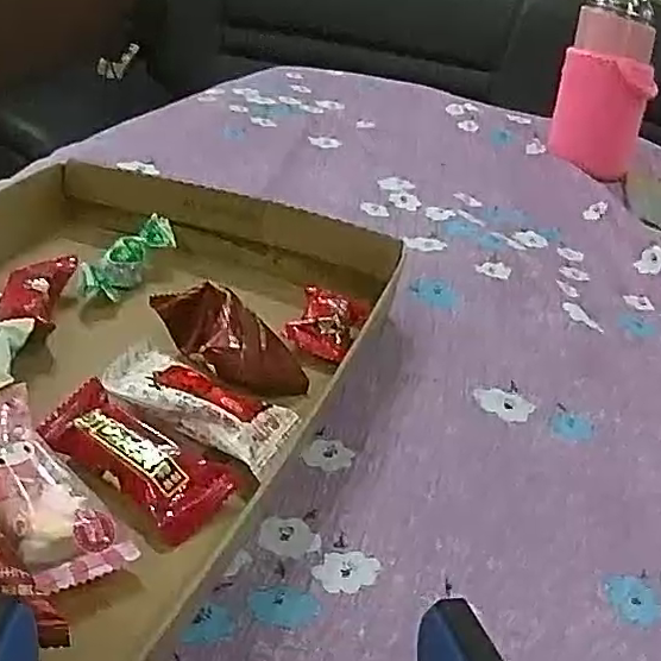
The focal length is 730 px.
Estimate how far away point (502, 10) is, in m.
1.262
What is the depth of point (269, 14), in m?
1.464
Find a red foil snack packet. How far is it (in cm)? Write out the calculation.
Location: (94, 430)
Endpoints: (69, 398), (211, 517)
Size in the image = √((211 − 69)² + (517 − 398)²) = 185 px
Physical size ≈ 6.8 cm
Depth = focal length × physical size / size in the image = 730 × 6.8 / 185 = 26.8 cm
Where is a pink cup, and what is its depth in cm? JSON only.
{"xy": [603, 93], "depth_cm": 50.3}
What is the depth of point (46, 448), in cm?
24.4
